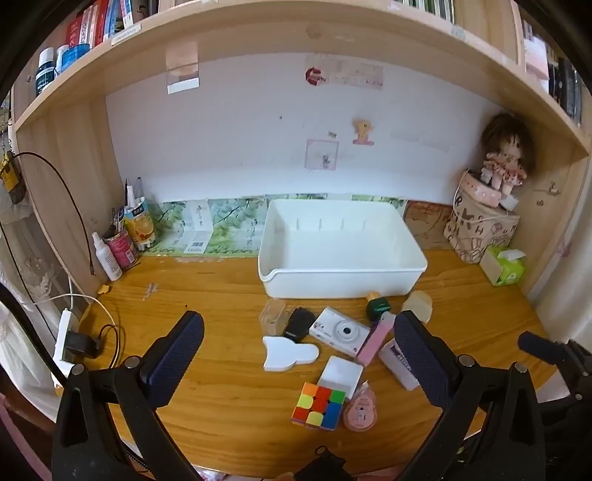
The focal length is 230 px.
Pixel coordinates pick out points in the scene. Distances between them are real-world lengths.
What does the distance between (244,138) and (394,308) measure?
0.470 metres

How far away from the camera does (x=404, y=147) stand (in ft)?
1.487

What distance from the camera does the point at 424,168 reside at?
0.483 metres

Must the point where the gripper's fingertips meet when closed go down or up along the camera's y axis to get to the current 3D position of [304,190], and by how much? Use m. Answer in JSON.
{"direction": "up", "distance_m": 0.171}

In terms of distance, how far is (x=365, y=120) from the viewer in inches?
16.56

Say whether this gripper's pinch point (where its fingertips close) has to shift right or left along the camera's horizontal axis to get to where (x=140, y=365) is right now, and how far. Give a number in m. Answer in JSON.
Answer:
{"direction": "left", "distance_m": 0.057}

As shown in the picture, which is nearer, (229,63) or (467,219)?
(229,63)

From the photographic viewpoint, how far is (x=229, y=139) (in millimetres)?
448

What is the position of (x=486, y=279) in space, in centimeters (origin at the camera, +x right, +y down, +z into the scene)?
(50.3, 8.5, 43.9)

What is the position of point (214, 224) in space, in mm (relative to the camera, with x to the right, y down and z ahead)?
(-222, -64, 585)

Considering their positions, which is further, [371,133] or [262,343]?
[371,133]

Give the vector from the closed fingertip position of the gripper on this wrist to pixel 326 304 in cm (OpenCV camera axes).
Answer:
(5.8, 7.1, 28.0)

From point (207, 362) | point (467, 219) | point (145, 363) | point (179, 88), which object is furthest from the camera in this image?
point (467, 219)

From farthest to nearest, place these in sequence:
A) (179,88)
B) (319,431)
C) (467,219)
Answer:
(467,219) → (179,88) → (319,431)

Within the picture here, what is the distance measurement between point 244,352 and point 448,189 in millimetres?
634

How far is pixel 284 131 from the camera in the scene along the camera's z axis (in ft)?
1.447

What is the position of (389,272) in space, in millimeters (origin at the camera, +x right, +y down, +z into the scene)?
(161, 43, 365)

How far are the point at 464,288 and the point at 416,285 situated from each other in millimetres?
139

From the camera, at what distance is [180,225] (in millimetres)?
586

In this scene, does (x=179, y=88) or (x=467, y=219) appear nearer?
(x=179, y=88)

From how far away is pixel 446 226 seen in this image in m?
0.571

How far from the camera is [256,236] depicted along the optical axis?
574mm

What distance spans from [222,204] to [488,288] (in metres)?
0.723

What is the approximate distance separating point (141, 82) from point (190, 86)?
13.9 centimetres

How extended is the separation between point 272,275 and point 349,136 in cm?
33.8

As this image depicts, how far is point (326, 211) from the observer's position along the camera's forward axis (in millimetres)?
561

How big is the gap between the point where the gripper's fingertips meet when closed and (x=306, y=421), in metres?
0.183
